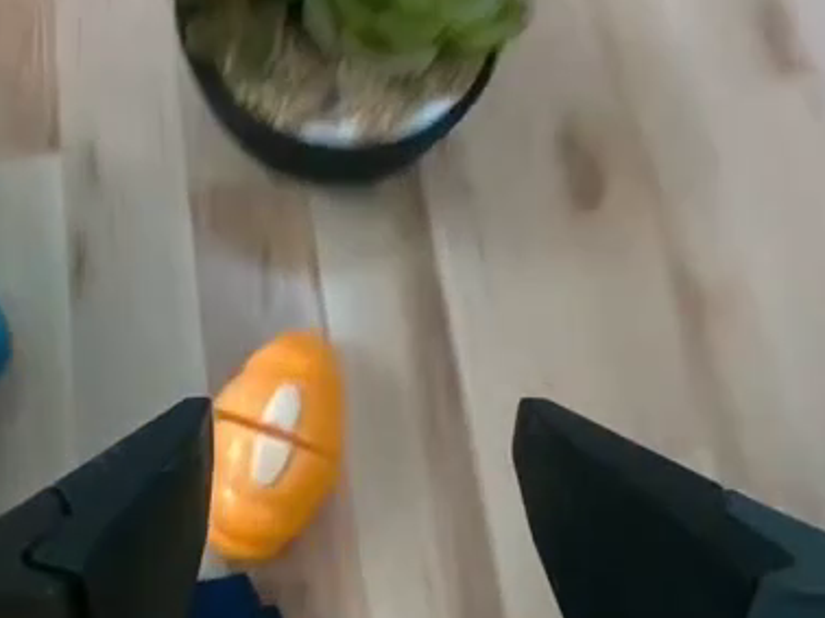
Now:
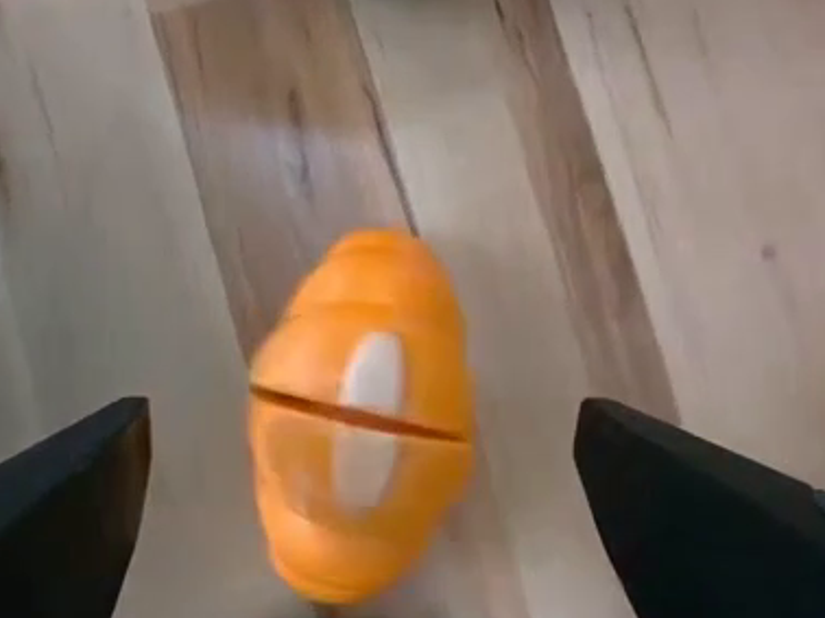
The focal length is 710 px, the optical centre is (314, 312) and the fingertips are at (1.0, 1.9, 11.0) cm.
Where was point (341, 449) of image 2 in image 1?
[258, 447]
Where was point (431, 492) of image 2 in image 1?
[306, 485]
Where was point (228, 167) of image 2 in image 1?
[218, 285]
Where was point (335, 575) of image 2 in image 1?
[243, 534]
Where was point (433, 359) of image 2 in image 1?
[319, 403]
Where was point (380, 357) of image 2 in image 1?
[288, 397]
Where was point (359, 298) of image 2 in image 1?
[283, 364]
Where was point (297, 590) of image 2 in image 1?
[219, 547]
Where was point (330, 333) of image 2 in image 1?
[263, 382]
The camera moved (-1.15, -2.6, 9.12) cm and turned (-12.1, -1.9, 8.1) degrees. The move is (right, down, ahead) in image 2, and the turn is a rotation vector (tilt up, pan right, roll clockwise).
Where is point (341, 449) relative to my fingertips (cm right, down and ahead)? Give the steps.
In image 1: (258, 447)
Lens distortion: small
Without the rotation = (258, 447) rotated by (12.1, 1.9, -8.1) degrees = (291, 301)
Shift in y = 301 − 449 = -148 px
Pixels from centre = 301 − 312 = -11 px
Depth = (focal length × move down − pixels from centre × move ahead) / shift = (710 × (-2.6) − (-11) × 9.12) / (-148) = (-1846 − (-100.32)) / (-148) = -1745.68 / (-148) = 11.8 cm
Right of the camera = (x − centre x) × depth / focal length = (341 − 314) × 11.8 / 710 = 0.4 cm
Down from the camera = (y − centre y) × depth / focal length = (449 − 312) × 11.8 / 710 = 2.3 cm
From the fingertips = (right, down, depth) − fingertips = (0.4, 2.3, 11.8) − (1.0, 1.9, 11.0) = (-0.6, 0.4, 0.8) cm
Is that point where the fingertips would close? maybe
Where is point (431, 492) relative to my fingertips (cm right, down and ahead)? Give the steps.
In image 1: (306, 485)
Lens distortion: small
Without the rotation = (306, 485) rotated by (12.1, 1.9, -8.1) degrees = (343, 330)
Shift in y = 330 − 492 = -162 px
Pixels from centre = 330 − 312 = 18 px
Depth = (focal length × move down − pixels from centre × move ahead) / shift = (710 × (-2.6) − 18 × 9.12) / (-162) = (-1846 − 164.16) / (-162) = -2010.16 / (-162) = 12.4 cm
Right of the camera = (x − centre x) × depth / focal length = (431 − 314) × 12.4 / 710 = 2.0 cm
Down from the camera = (y − centre y) × depth / focal length = (492 − 312) × 12.4 / 710 = 3.1 cm
From the fingertips = (right, down, depth) − fingertips = (2.0, 3.1, 12.4) − (1.0, 1.9, 11.0) = (1.0, 1.2, 1.4) cm
Is that point where the fingertips would close? maybe
